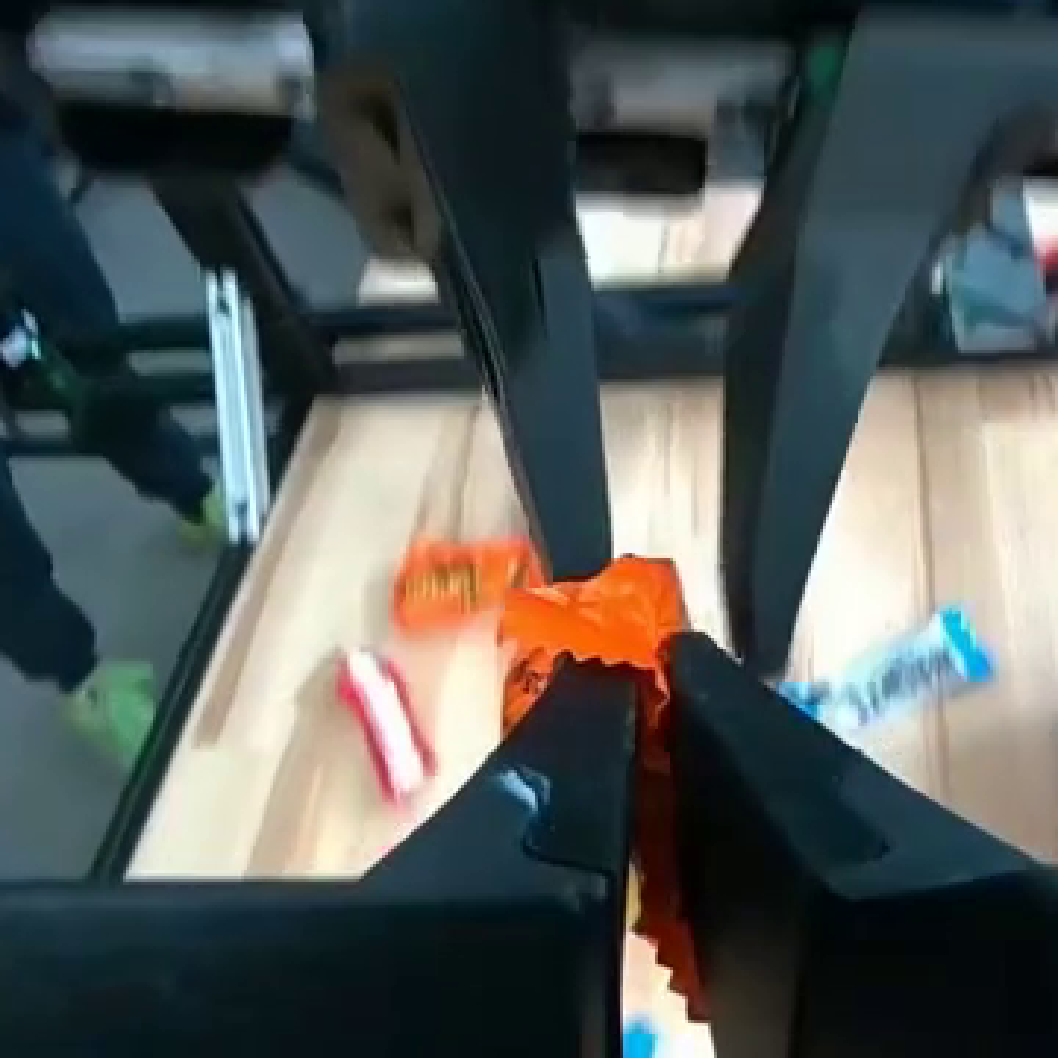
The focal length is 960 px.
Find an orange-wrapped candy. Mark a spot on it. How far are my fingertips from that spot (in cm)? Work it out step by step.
Where the fingertips would meet: at (664, 688), depth: about 10.9 cm
Orange-wrapped candy: at (454, 577), depth: about 50.2 cm
Ahead = object depth - fingertip depth = 50.2 - 10.9 = 39.3 cm
Right of the fingertips: about -7.3 cm
Down from the fingertips: about 0.8 cm
Straight-line distance = sqrt(ahead^2 + right^2 + down^2) = sqrt(39.3^2 + (-7.3)^2 + 0.8^2) = 40.0 cm
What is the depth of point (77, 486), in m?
1.915
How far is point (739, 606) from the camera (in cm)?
11.4
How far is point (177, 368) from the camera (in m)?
0.669
